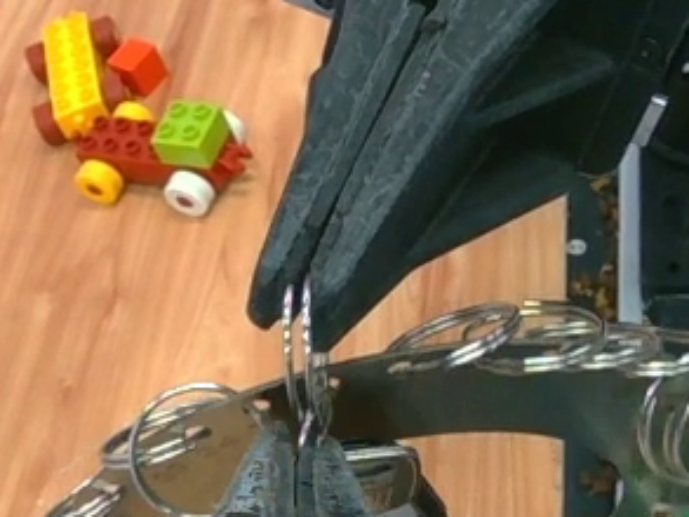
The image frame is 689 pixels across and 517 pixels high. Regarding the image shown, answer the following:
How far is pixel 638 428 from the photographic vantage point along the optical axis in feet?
0.53

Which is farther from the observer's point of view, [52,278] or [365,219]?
[52,278]

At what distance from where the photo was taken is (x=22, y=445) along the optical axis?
525 millimetres

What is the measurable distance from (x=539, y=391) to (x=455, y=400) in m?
0.01

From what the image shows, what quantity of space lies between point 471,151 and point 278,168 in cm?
44.5

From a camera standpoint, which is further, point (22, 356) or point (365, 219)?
point (22, 356)

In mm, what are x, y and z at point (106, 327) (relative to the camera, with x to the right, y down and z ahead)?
(-133, 39, 560)

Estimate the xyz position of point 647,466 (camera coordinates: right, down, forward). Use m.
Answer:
(0.048, 0.034, 0.163)

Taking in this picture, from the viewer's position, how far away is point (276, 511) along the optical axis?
11.0 cm

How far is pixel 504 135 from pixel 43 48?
574 millimetres

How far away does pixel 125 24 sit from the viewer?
0.72m

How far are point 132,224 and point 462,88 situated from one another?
0.48 m

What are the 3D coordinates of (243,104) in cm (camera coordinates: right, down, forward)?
(-6.4, -9.5, 64.4)

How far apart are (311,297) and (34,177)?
54.9 centimetres

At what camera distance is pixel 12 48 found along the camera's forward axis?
2.428 feet

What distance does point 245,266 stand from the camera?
1.842ft

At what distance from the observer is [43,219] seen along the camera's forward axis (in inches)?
24.53

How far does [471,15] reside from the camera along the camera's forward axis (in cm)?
14.4

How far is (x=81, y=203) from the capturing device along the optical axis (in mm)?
625

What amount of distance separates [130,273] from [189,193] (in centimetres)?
5.7
